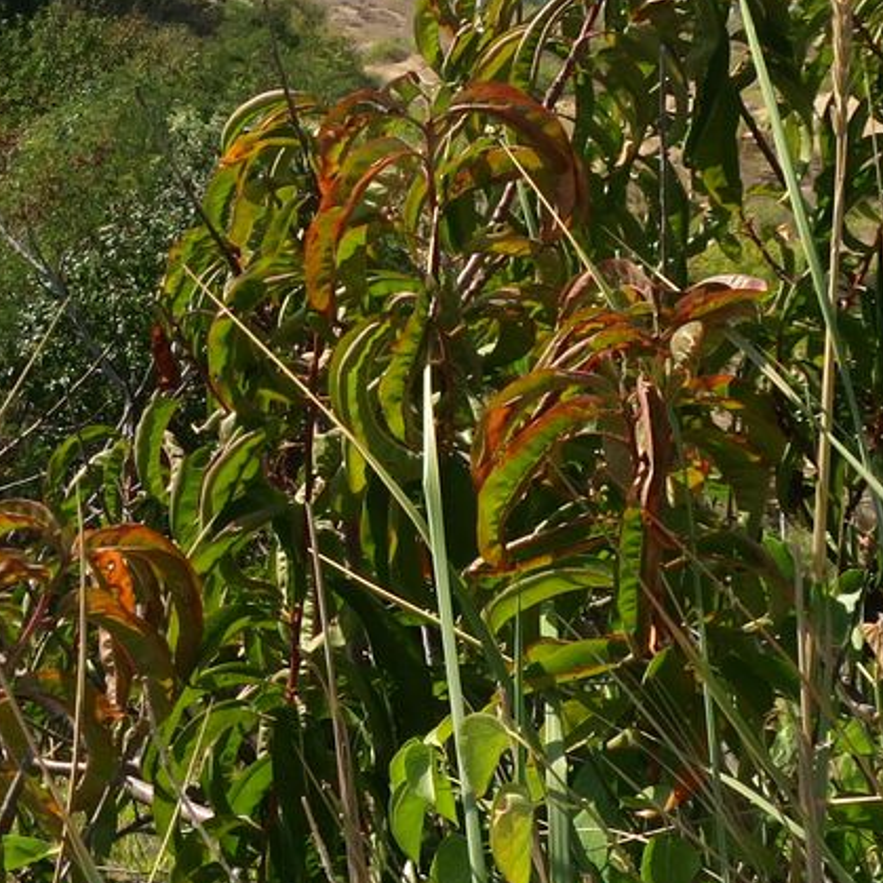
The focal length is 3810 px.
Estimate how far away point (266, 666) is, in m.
1.69
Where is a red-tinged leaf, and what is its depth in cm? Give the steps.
Pixel: (523, 445)
Edges: (479, 553), (561, 371)
Size in pixels = sqrt((561 - 479)^2 + (553 - 371)^2) = 200 px
Real size: about 8.4 cm
Depth = focal length * real size / size in pixels = 3810 * 8.4 / 200 = 160.0 cm
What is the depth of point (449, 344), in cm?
166.9
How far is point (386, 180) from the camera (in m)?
1.68
